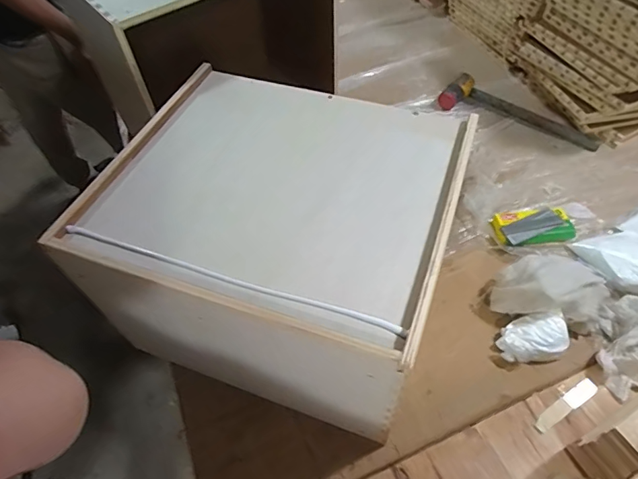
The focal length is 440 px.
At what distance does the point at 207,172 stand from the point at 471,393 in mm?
457

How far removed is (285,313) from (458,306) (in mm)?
372

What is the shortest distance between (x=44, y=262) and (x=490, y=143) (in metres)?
1.47

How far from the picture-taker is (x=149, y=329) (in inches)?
21.09

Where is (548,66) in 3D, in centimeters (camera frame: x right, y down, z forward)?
(47.5, -35.9, 90.4)

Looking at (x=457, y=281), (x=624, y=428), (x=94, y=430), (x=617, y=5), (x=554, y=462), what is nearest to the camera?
(x=624, y=428)

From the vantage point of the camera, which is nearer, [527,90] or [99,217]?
[99,217]

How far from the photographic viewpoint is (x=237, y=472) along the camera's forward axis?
21.40 inches

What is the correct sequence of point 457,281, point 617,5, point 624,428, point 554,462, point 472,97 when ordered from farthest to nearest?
point 472,97
point 617,5
point 457,281
point 554,462
point 624,428

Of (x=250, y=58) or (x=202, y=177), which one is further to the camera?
(x=250, y=58)

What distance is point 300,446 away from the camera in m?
0.56

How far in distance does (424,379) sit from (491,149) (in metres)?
0.52

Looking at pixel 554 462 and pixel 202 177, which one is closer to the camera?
pixel 202 177

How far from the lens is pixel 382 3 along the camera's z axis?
4.196 ft

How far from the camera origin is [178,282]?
406mm

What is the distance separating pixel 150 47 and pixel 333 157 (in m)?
0.39

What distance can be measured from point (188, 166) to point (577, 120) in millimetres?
759

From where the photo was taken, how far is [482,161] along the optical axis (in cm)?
84.0

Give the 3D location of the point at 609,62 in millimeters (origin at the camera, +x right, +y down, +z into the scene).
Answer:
(533, -325, 800)

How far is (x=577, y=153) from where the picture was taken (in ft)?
2.85

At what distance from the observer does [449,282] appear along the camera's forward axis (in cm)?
68.5

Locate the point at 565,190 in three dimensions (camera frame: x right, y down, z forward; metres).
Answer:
(0.464, -0.092, 0.821)

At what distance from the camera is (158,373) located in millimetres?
1327
